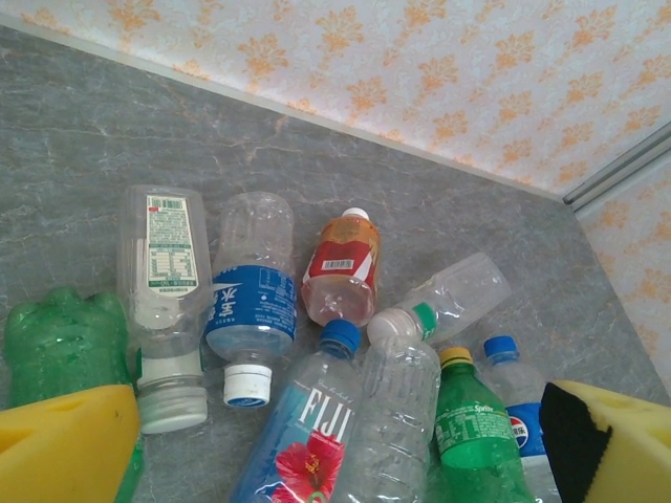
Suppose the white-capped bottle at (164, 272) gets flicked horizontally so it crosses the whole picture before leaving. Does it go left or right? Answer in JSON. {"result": "right"}
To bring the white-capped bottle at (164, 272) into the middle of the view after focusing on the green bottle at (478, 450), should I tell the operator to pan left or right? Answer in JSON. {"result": "left"}
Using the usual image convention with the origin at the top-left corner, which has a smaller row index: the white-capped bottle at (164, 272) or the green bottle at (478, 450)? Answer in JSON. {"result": "the white-capped bottle"}
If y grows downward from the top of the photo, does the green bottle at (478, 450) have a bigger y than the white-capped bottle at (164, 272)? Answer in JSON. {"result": "yes"}
